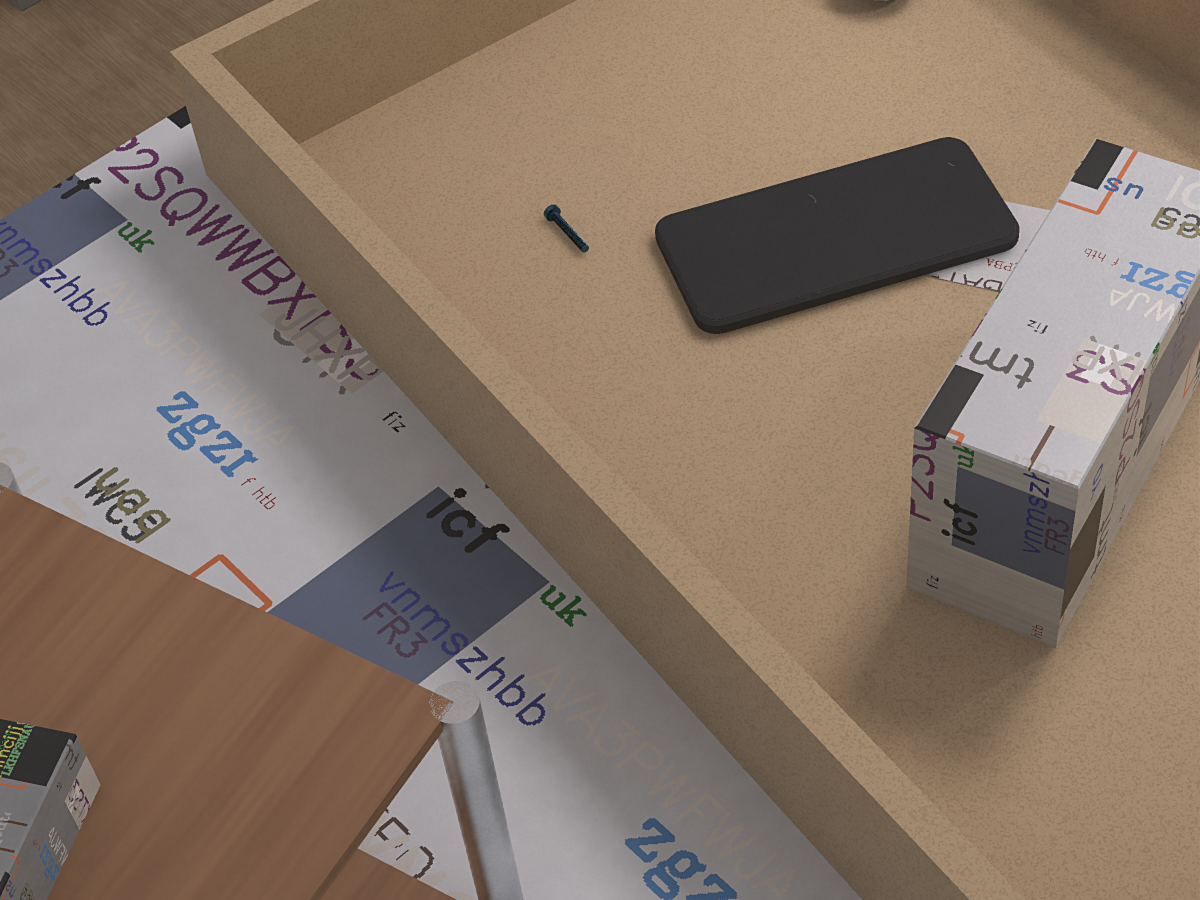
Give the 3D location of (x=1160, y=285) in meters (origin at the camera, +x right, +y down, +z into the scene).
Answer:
(0.206, -0.060, 0.809)

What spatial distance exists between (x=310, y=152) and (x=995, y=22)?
0.33m

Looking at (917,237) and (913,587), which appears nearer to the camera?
(913,587)

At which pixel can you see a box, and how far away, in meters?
[1061,398], 0.778 meters

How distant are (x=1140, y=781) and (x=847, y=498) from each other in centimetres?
16.5

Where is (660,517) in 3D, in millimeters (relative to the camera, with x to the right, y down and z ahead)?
(24, 27, 882)

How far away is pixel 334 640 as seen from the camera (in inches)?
33.84

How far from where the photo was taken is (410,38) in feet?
3.42

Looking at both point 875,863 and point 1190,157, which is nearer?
point 875,863

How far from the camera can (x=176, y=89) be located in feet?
7.16

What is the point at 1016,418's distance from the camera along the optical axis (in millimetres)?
774

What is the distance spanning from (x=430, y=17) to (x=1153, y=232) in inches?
14.94

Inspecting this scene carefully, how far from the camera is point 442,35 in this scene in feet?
3.45

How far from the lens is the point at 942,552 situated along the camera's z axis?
82.1 centimetres

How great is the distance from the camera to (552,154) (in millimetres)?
1022

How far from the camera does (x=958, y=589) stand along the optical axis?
32.77 inches

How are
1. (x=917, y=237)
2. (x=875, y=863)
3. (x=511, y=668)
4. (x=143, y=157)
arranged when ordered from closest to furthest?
1. (x=875, y=863)
2. (x=511, y=668)
3. (x=917, y=237)
4. (x=143, y=157)

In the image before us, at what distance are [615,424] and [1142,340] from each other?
8.93 inches
